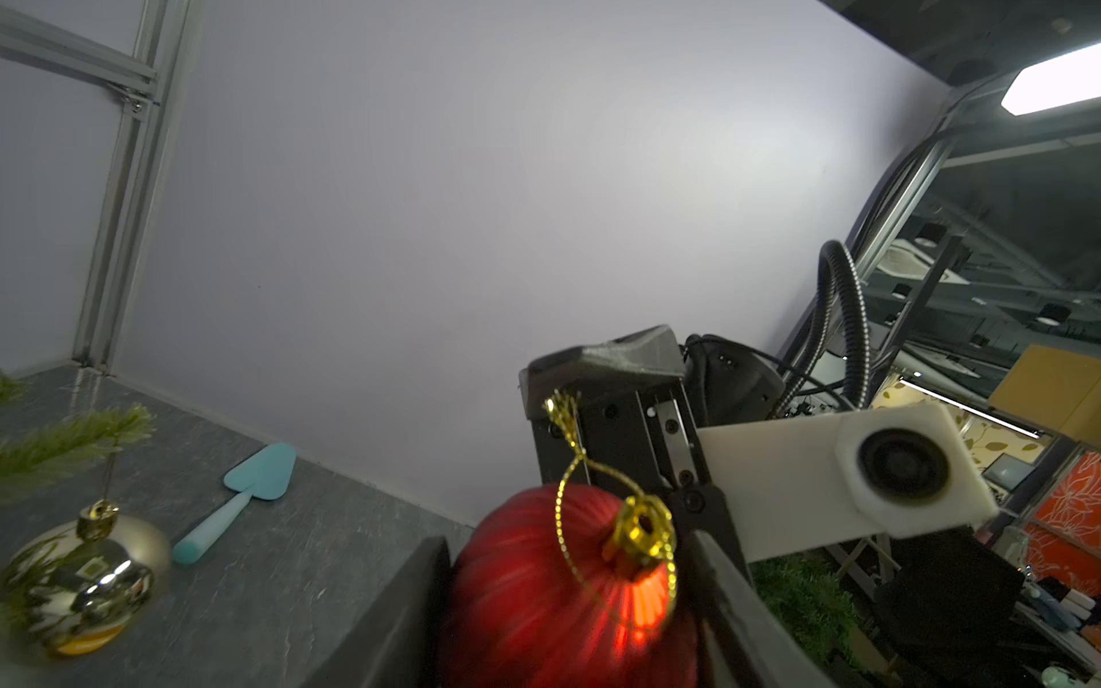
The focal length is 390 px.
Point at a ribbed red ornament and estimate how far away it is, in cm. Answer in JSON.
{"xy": [529, 632], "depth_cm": 6.4}
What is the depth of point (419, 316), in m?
0.63
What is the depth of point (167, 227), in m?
0.58
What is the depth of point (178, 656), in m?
0.35
